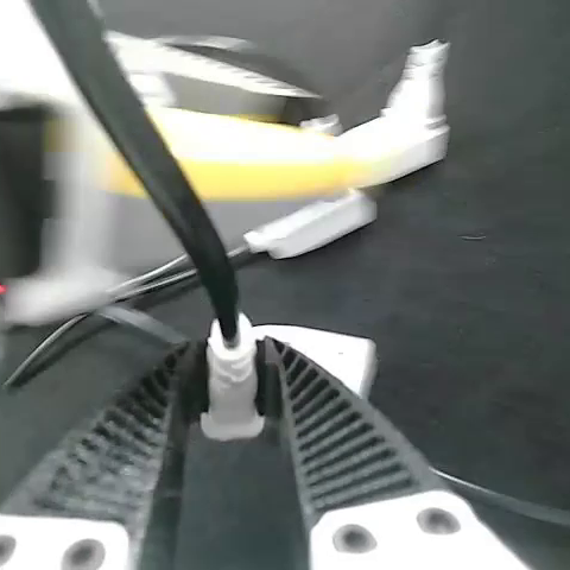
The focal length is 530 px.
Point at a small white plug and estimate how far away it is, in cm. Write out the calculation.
Pixel: (233, 418)
Endpoints: (208, 378), (257, 375)
Apparent size = √((257 − 208)² + (378 − 375)²) = 49 px
Actual size ≈ 1.1 cm
Distance from the camera = focal length × actual size / apparent size = 530 × 1.1 / 49 = 11.9 cm
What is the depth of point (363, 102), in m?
0.341
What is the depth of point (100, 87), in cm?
6.6
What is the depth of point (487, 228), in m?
0.240
